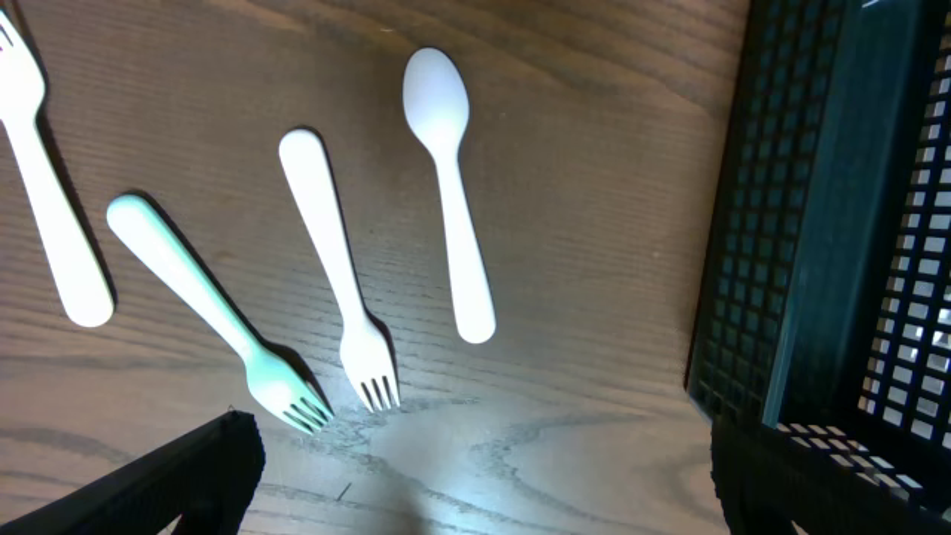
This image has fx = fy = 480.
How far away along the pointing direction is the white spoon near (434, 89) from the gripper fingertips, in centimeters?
19.7 cm
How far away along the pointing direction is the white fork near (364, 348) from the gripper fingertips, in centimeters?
15.1 cm
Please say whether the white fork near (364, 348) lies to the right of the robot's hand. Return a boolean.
False
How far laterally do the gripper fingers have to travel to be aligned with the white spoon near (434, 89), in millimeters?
Left 23 mm
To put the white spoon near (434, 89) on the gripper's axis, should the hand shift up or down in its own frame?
Up
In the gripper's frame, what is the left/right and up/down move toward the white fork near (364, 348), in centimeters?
Left 6.4 cm, then down 8.6 cm
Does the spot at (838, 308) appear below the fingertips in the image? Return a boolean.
False
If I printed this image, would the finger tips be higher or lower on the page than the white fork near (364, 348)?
Lower
